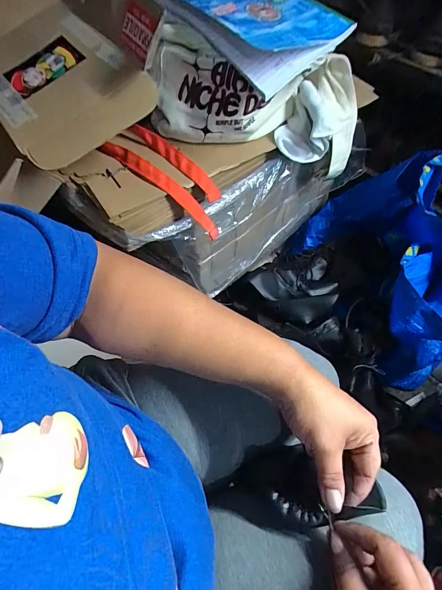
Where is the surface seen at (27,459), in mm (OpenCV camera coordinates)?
(-89, 75, 150)

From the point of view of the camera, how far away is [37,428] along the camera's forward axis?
6.26 inches

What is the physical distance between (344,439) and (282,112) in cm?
47.8

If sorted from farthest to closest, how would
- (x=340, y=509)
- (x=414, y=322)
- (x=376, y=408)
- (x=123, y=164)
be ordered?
(x=376, y=408), (x=414, y=322), (x=123, y=164), (x=340, y=509)

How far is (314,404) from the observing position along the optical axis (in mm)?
271

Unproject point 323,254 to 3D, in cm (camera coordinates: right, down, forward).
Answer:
(25.7, -10.3, 83.3)

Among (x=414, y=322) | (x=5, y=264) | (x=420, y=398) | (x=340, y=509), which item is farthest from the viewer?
(x=420, y=398)

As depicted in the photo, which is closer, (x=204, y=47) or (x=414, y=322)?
(x=204, y=47)

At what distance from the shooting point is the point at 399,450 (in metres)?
0.707

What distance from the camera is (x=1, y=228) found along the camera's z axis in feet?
0.704

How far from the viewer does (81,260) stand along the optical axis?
253mm

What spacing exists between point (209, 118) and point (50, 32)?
0.943ft

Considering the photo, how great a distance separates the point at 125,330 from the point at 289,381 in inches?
5.60

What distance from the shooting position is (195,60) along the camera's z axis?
449mm

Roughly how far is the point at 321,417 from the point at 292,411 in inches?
0.93

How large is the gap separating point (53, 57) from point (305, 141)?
401 mm

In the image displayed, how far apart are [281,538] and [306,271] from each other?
61.3 cm

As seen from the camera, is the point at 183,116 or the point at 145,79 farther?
the point at 183,116

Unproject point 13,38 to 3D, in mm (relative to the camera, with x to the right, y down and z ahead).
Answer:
(-283, -349, 448)

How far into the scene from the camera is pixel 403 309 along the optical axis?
0.585 m

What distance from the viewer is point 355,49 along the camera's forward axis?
59.5 cm

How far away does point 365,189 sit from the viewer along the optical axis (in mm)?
767

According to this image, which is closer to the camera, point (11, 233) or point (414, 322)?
point (11, 233)
